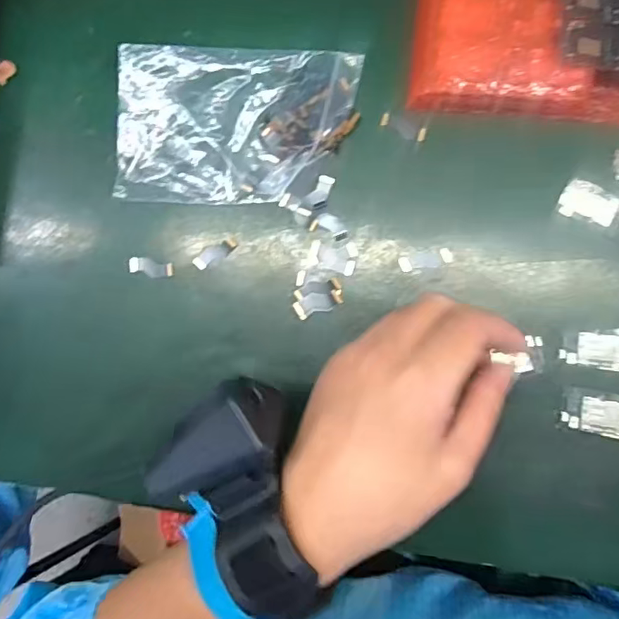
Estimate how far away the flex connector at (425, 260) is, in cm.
30.3
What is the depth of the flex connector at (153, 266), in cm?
32.6
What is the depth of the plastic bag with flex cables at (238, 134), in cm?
32.1
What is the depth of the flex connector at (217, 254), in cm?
32.2
